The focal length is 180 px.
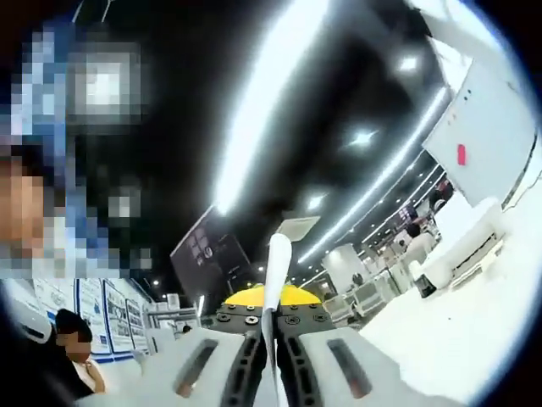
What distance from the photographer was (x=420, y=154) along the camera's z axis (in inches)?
145.93

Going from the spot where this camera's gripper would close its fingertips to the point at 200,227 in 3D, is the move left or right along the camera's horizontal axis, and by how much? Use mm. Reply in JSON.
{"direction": "left", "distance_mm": 388}

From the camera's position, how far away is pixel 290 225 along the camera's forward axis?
3.404m

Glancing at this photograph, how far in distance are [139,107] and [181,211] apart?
1.647m

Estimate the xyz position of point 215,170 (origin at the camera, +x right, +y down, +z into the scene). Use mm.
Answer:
(-733, -460, 2229)

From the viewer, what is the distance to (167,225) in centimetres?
253.0

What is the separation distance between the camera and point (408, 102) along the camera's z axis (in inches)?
90.49

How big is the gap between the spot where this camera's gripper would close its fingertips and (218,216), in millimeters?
744

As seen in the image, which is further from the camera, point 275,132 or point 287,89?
point 275,132

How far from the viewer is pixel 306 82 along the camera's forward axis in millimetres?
1807

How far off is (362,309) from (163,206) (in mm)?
3572

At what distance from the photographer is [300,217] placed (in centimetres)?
334.5

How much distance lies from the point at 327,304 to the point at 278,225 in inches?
76.61

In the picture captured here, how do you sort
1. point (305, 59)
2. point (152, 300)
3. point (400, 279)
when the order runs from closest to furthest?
point (305, 59), point (400, 279), point (152, 300)

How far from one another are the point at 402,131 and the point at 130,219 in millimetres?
5437

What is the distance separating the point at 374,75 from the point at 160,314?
22.448 ft

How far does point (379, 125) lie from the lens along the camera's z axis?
2.614 metres

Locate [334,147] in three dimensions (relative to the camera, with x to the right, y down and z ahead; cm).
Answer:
(104.5, -97.0, 270.1)

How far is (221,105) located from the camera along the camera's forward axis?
1.667 meters

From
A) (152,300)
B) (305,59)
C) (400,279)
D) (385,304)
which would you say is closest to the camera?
(305,59)

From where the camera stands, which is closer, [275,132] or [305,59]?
[305,59]

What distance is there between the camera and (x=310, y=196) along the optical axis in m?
3.360

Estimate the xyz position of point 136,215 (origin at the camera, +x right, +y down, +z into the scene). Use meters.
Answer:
(-2.059, 0.150, 2.160)

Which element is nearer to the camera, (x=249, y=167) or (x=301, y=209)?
(x=249, y=167)

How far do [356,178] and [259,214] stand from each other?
2.164 m

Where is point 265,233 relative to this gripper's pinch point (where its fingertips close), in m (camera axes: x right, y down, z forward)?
(-0.136, 0.520, 3.571)

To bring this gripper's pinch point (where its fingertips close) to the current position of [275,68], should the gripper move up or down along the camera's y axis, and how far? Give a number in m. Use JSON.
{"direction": "up", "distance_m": 1.241}
